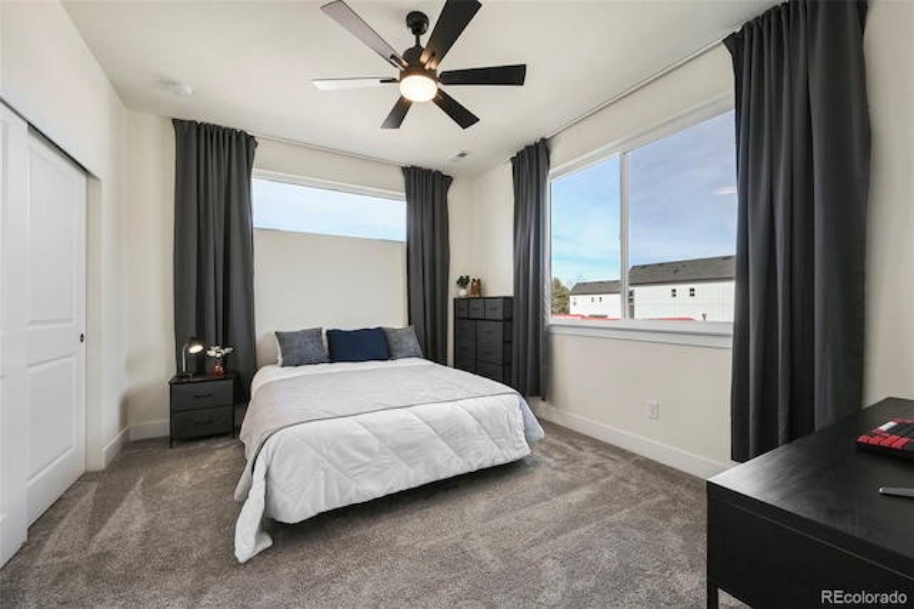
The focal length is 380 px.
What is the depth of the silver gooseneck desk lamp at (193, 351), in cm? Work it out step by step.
Opposite edges: (197, 339), (179, 377)
True size ≈ 35.4 cm
Apparent size = √((197 − 179)² + (377 − 339)²) = 42 px
Distance = focal length × true size / apparent size = 380 × 35.4 / 42 = 320.3 cm
